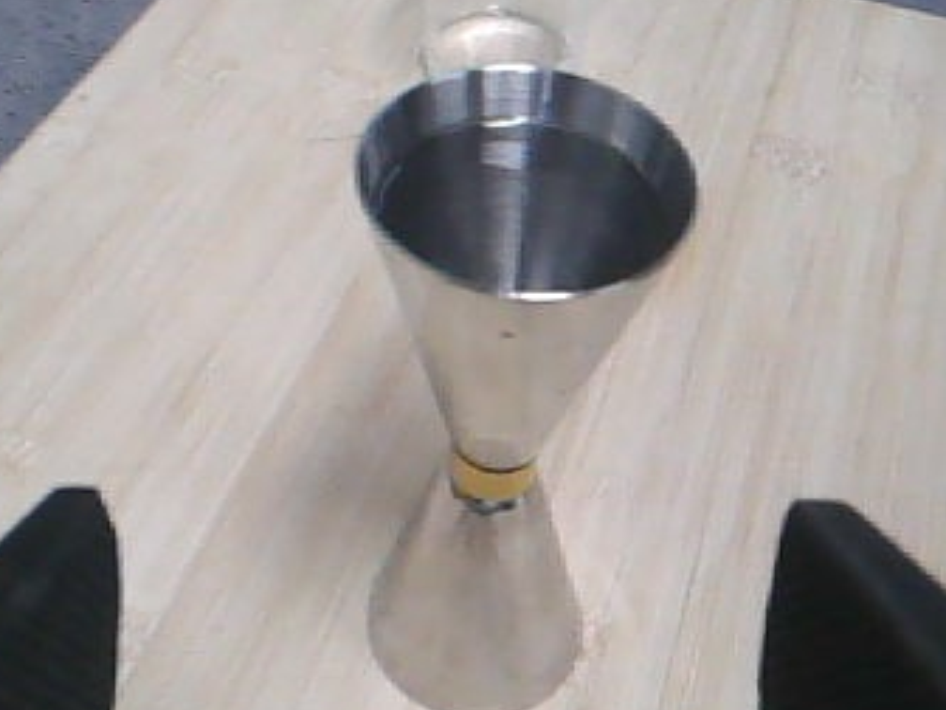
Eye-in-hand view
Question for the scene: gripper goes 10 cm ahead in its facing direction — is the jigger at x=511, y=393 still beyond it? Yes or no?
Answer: No.
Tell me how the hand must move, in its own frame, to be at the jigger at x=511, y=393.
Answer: Right: 0.9 cm, then down: 2.1 cm, then forward: 7.3 cm.
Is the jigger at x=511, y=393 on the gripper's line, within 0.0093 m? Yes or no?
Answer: No.
